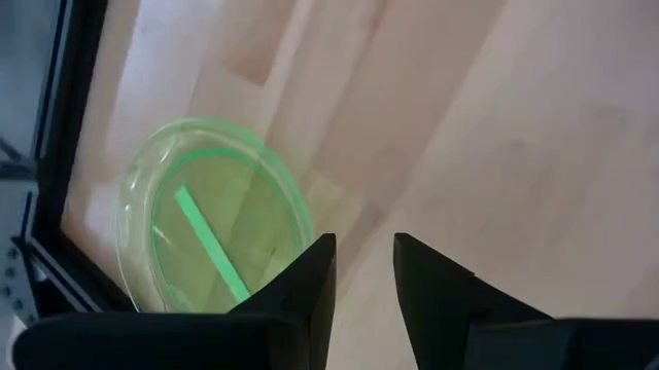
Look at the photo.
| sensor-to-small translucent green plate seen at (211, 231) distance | 21.2 cm |
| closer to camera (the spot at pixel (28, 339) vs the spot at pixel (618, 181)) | The spot at pixel (28, 339) |
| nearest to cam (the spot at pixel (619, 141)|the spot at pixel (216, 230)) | The spot at pixel (619, 141) |
